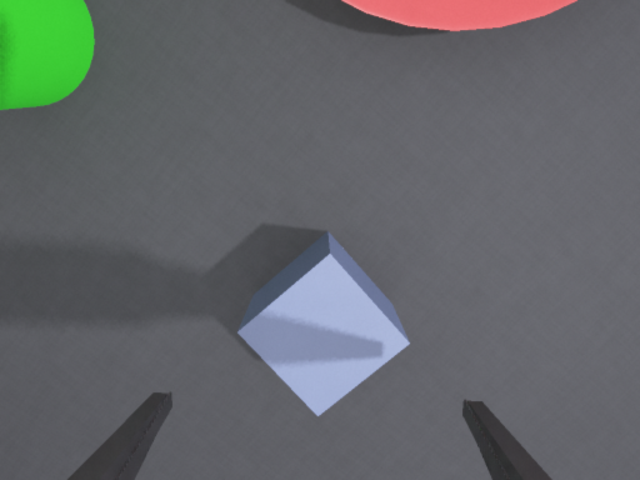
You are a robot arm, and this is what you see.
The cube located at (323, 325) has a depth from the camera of 17 centimeters.
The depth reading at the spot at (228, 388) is 22 centimeters.
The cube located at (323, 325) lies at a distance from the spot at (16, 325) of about 14 centimeters.
